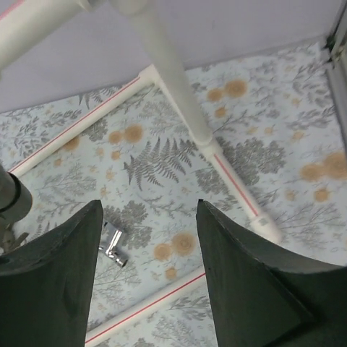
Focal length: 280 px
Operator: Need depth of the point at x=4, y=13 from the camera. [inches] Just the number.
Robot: 6.5
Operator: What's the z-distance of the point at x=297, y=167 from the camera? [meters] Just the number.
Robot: 0.481
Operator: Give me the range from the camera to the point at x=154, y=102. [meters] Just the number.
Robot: 0.579
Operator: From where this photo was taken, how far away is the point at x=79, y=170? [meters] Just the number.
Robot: 0.582
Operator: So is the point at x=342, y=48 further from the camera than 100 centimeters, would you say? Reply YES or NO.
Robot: NO.
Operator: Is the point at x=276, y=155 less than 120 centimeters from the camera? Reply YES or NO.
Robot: YES.
